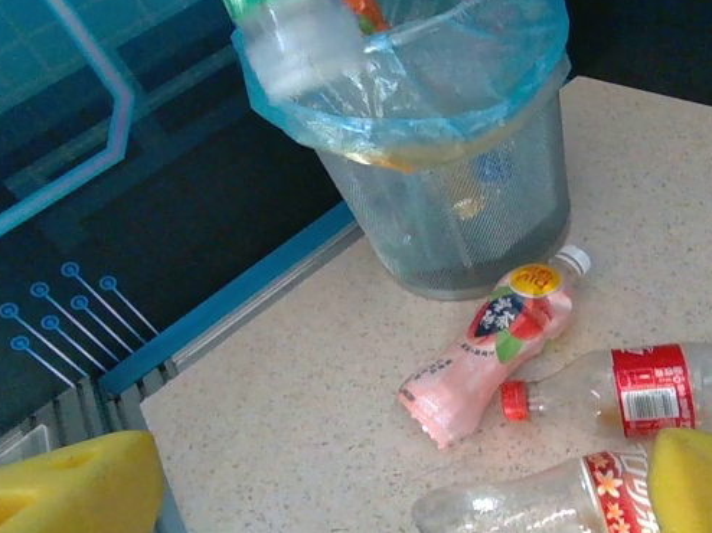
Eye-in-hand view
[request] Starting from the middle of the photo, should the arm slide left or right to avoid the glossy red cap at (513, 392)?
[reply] left
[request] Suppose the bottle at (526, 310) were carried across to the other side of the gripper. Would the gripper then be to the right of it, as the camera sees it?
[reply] yes
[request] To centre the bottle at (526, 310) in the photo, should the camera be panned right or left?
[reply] right
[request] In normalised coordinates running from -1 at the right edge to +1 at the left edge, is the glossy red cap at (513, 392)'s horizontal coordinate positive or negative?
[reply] negative
